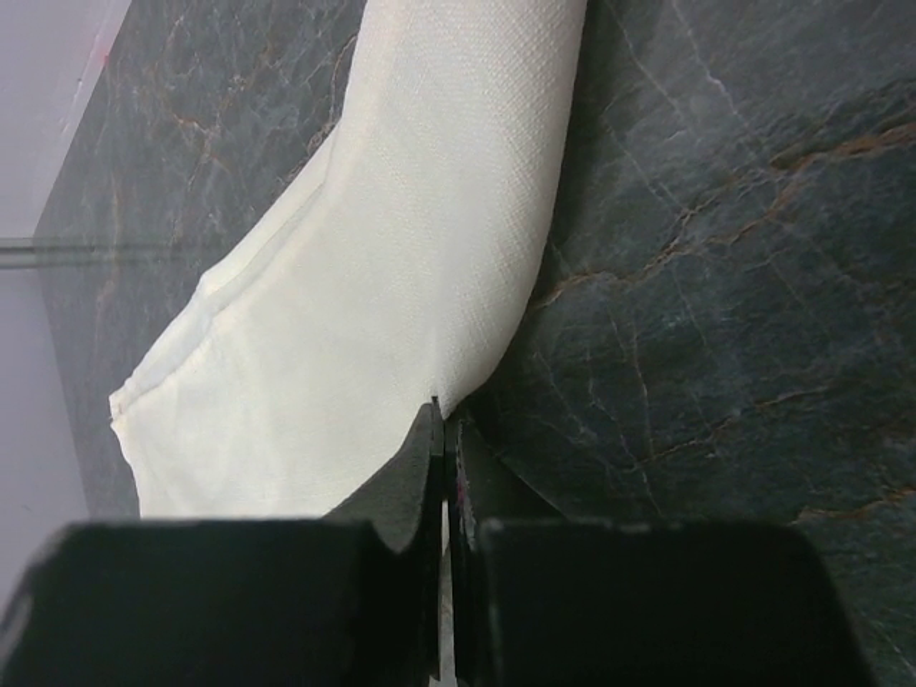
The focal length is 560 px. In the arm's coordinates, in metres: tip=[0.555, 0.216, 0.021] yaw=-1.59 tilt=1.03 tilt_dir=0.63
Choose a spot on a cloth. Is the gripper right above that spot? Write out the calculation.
Cloth: pixel (374, 296)
Spot straight below the gripper: (465, 418)
Offset right in the picture ≈ -0.029 m
Offset up in the picture ≈ 0.032 m
Picture right, in the arm's axes = (cos(yaw), sin(yaw)) = (cos(-1.59), sin(-1.59)) = (-0.019, -1.000)
Picture up, in the arm's axes = (-sin(yaw), cos(yaw)) = (1.000, -0.019)
Move = offset right × picture right + offset up × picture up = -0.029 × (-0.019, -1.000) + 0.032 × (1.000, -0.019) = (0.033, 0.028) m
Goal = tip + move = (0.555, 0.216) + (0.033, 0.028) = (0.588, 0.244) m
Length of the move = √(0.033² + 0.028²) = 0.043 m
Lined up (within 0.02 m)? 0.043 ≥ 0.02, so no
